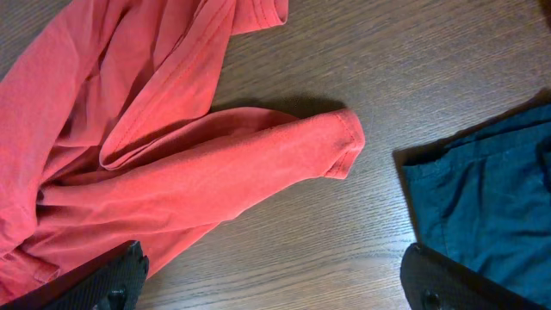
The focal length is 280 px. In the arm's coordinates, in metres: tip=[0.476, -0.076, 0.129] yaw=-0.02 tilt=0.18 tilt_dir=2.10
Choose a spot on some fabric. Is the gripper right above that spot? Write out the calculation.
Fabric: pixel (126, 168)
Where the gripper would land: (288, 160)
Gap right in the image ≈ -0.133 m
Gap up in the image ≈ -0.014 m
Image right, in the arm's axes = (cos(yaw), sin(yaw)) = (cos(-0.02), sin(-0.02)) = (1.000, -0.020)
Image up, in the arm's axes = (-sin(yaw), cos(yaw)) = (0.020, 1.000)
Move = gap right × image right + gap up × image up = -0.133 × (1.000, -0.020) + (-0.014) × (0.020, 1.000) = (-0.133, -0.011) m
New position = tip + move = (0.476, -0.076) + (-0.133, -0.011) = (0.343, -0.087) m
Length of the move = √((-0.133)² + (-0.011)²) = 0.133 m
Lined up (within 0.02 m)? 0.133 ≥ 0.02, so no
